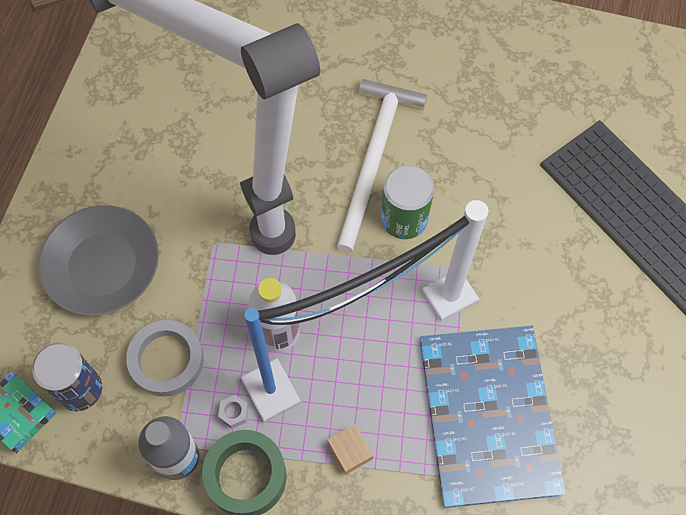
Assess if the nut at pixel (229, 403) is at a larger distance from the camera than the point at (294, 21).
Nope
Assess if the can at pixel (67, 376) is at a larger distance from the camera than the point at (66, 86).
Nope
Assess if the point at (21, 419) is at a larger distance from the camera than the point at (547, 125).
Nope
Camera distance of the plate at pixel (98, 260)?
Approx. 140 cm
is the point at (403, 234) further away than 290 cm from cam
Nope
please estimate depth for the point at (253, 218)
Approx. 139 cm
Based on this photo, what's the distance between the plate at pixel (98, 260) and the can at pixel (67, 376)?
Approx. 25 cm
